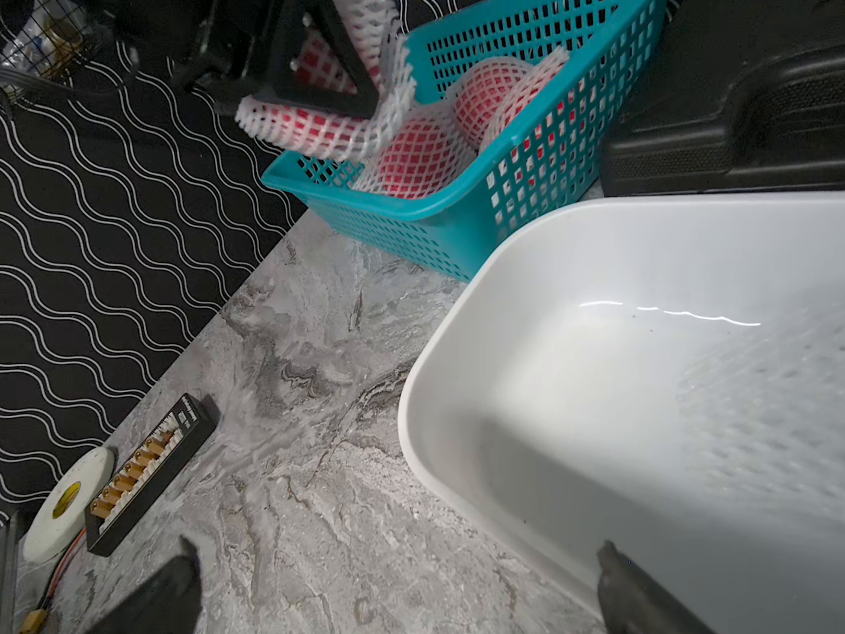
Question: How wide should I open the fingers to get around the connector board at pixel (150, 471)? Measure in centimeters. Format: JSON
Answer: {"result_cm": 4.8}

Question: Can you tell how far the white tub at pixel (412, 396) is from the camera? Measure in centimeters. Format: JSON
Answer: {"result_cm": 20.0}

